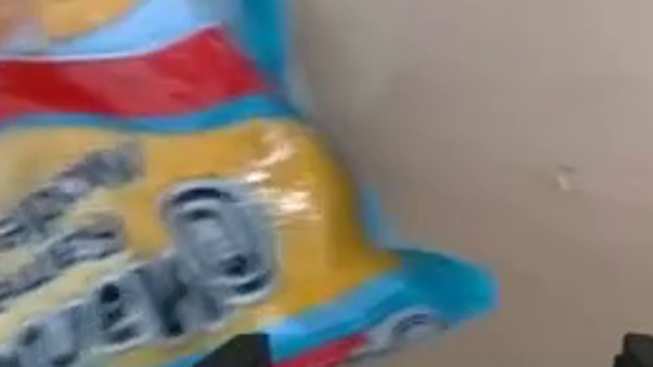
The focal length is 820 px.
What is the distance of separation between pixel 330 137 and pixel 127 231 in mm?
56

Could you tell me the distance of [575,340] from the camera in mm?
168

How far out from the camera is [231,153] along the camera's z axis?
135 millimetres

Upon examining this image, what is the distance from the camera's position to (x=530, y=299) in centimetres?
17.0

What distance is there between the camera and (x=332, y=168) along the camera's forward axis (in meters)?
0.134

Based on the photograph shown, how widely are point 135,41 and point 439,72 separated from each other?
6.3 centimetres

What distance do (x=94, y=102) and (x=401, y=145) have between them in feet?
0.211

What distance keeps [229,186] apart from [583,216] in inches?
3.04

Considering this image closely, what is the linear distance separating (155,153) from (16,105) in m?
0.028

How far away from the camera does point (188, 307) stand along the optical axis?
5.41 inches

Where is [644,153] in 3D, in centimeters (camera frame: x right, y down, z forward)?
(6.5, -0.6, 16.6)

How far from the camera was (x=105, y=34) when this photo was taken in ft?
0.492

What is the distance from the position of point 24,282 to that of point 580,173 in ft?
0.356

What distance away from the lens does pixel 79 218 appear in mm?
141

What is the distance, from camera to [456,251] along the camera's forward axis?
0.570 feet

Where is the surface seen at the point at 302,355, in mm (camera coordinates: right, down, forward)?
(-4, 28, 132)

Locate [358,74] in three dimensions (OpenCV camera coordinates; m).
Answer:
(0.007, -0.023, 0.179)

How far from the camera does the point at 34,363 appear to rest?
14.1cm
